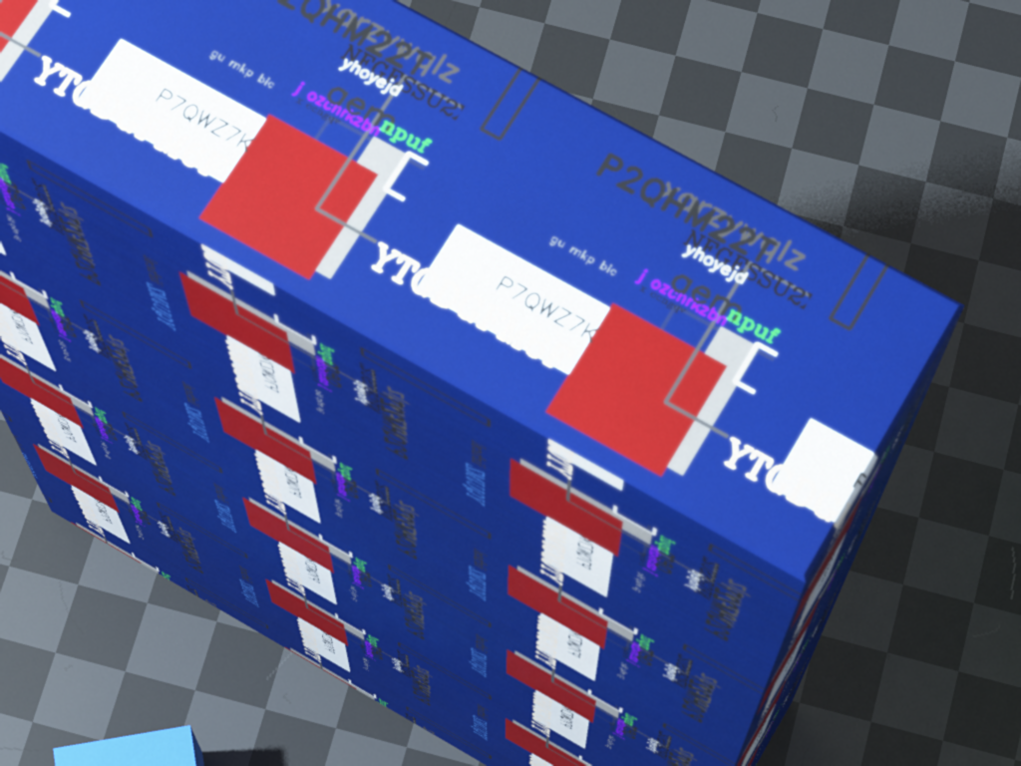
* **3D dist the point at column 400, row 671 to the point at column 689, row 508:** 240 mm
* **which farther the point at column 400, row 671 vs the point at column 661, row 187:** The point at column 400, row 671
* **spatial distance the point at column 430, row 9 to the point at column 375, row 365:** 337 mm
* **distance camera to the point at column 168, row 574:** 730 mm
* **closer one (the point at column 375, row 365, the point at column 645, row 698):** The point at column 375, row 365
* **the point at column 689, row 508 or the point at column 430, row 9 farther away:** The point at column 430, row 9
* **3D distance between the point at column 168, row 574 and the point at column 661, row 187:** 297 mm
